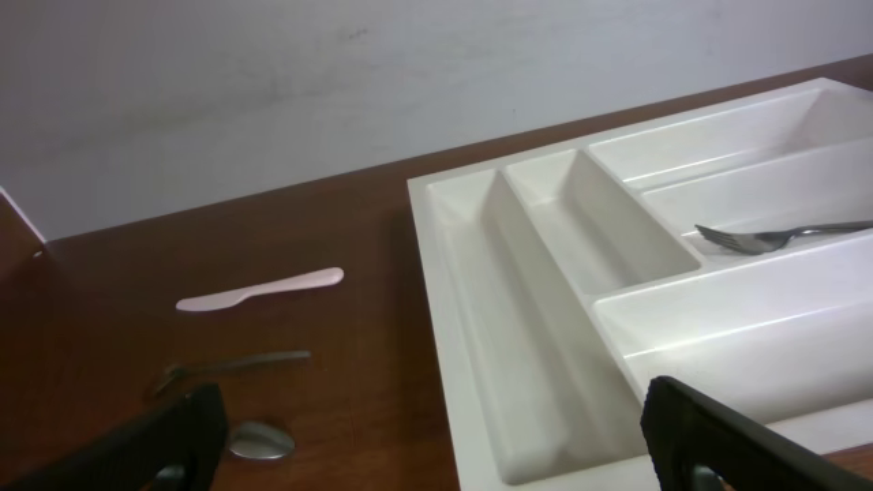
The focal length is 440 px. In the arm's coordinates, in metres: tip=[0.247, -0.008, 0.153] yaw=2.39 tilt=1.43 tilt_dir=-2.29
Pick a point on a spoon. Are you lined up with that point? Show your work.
Spoon: pixel (262, 442)
Where the gripper would land if lowered straight down: below the image
Gap right in the image ≈ -0.143 m
Gap up in the image ≈ 0.100 m
Image right, in the arm's axes = (cos(yaw), sin(yaw)) = (cos(2.39), sin(2.39)) = (-0.731, 0.683)
Image up, in the arm's axes = (-sin(yaw), cos(yaw)) = (-0.683, -0.731)
Move = gap right × image right + gap up × image up = -0.143 × (-0.731, 0.683) + 0.100 × (-0.683, -0.731) = (0.036, -0.171) m
New position = tip + move = (0.247, -0.008) + (0.036, -0.171) = (0.283, -0.179) m
Length of the move = √(0.036² + (-0.171)²) = 0.175 m
Lined up (within 0.02 m)? 0.175 ≥ 0.02, so no
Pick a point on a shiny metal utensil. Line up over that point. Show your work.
Shiny metal utensil: pixel (746, 246)
Where the gripper would land if lowered straight down: below the image
Gap right in the image ≈ 0.213 m
Gap up in the image ≈ 0.221 m
Image right, in the arm's axes = (cos(yaw), sin(yaw)) = (cos(2.39), sin(2.39)) = (-0.731, 0.683)
Image up, in the arm's axes = (-sin(yaw), cos(yaw)) = (-0.683, -0.731)
Move = gap right × image right + gap up × image up = 0.213 × (-0.731, 0.683) + 0.221 × (-0.683, -0.731) = (-0.307, -0.016) m
New position = tip + move = (0.247, -0.008) + (-0.307, -0.016) = (-0.060, -0.024) m
Length of the move = √((-0.307)² + (-0.016)²) = 0.307 m
Lined up before moving (within 0.02 m)? 0.307 ≥ 0.02, so no
